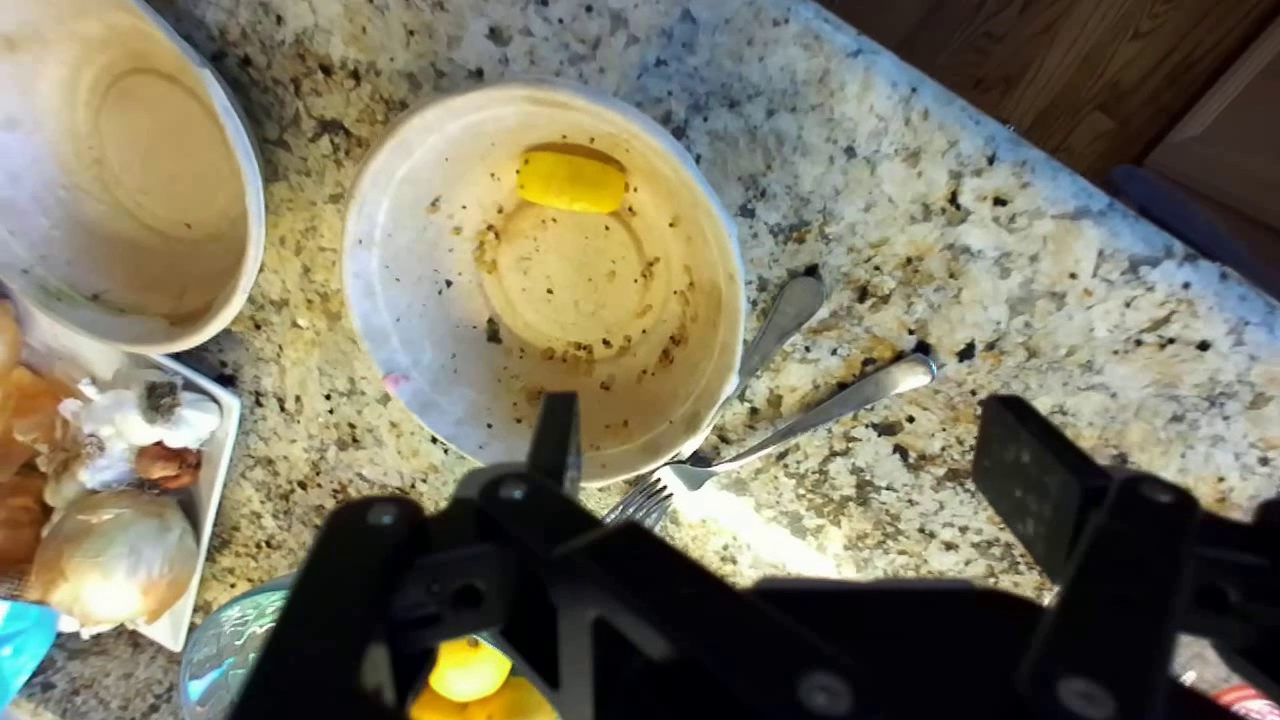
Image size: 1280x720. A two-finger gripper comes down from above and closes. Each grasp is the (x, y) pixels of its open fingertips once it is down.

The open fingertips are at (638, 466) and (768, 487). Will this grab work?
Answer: No

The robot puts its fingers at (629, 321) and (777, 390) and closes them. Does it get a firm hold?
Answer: Yes

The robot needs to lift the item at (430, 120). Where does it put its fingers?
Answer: [[388, 117], [484, 213]]

